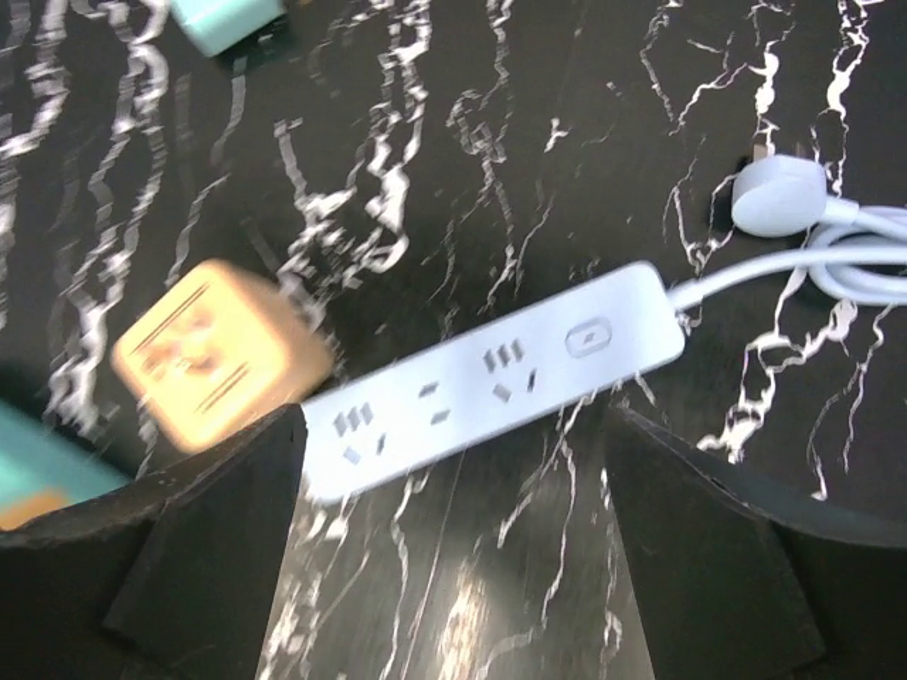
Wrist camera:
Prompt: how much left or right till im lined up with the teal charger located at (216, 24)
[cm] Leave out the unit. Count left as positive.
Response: 10.9

